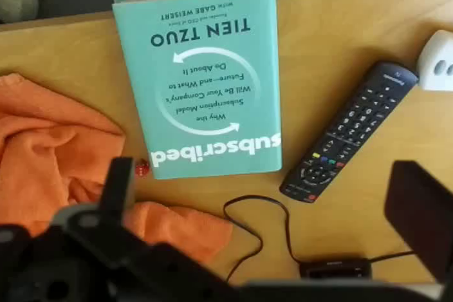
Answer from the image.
**Bucketing x into two bins where bin 0 is the left half, which does the black remote fall in, column 0 or column 1?**
column 1

**Should someone behind the camera, looking the same way, grab the black remote with their left or right hand to avoid reaching across their body?**
right

